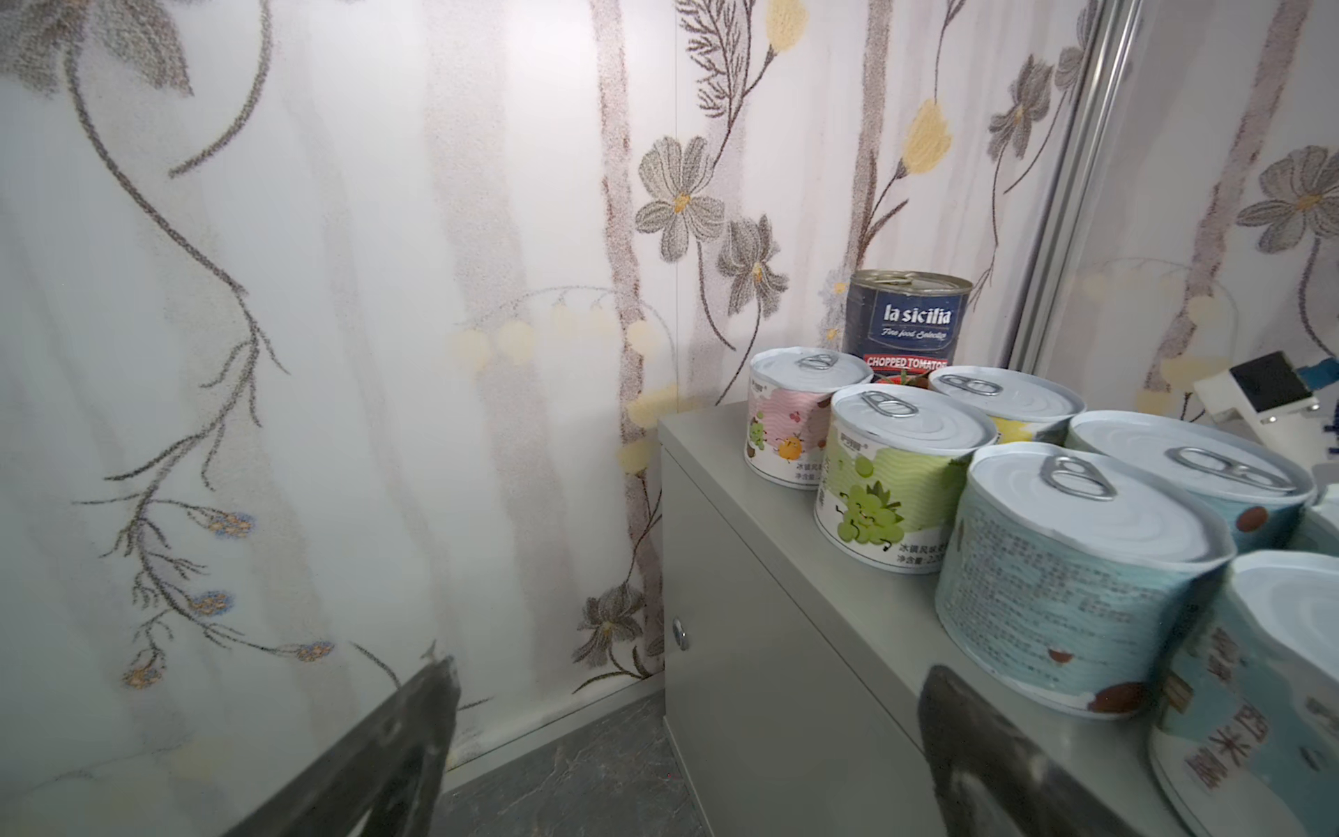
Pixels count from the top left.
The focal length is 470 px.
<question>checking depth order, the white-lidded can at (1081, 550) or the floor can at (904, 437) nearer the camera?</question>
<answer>Between the floor can at (904, 437) and the white-lidded can at (1081, 550), the nearer to the camera turns out to be the white-lidded can.</answer>
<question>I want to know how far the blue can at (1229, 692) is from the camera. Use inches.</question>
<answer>The blue can at (1229, 692) has a depth from the camera of 5.0 inches.</answer>
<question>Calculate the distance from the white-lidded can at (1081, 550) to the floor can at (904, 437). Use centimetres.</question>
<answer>The real-world distance between the white-lidded can at (1081, 550) and the floor can at (904, 437) is approximately 7.6 centimetres.</answer>
